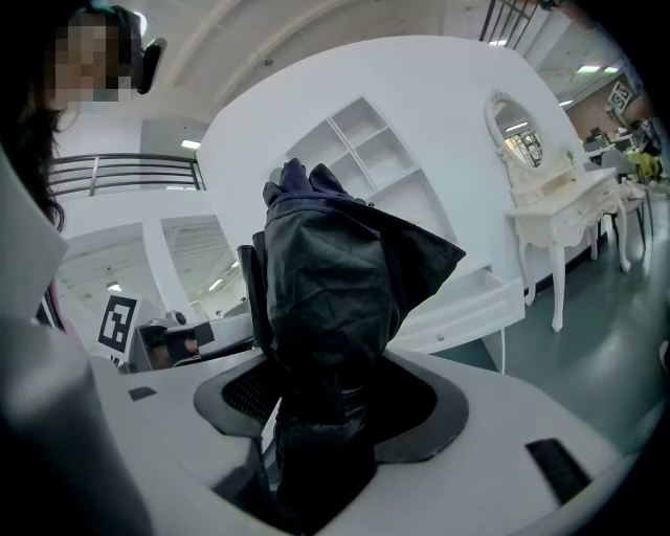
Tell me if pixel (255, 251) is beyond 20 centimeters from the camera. No.
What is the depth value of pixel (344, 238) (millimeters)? Estimated at 78 millimeters.
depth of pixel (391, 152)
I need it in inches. Estimated at 38.2 inches.
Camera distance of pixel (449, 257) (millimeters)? Roughly 83 millimeters from the viewpoint.
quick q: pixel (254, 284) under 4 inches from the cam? Yes.
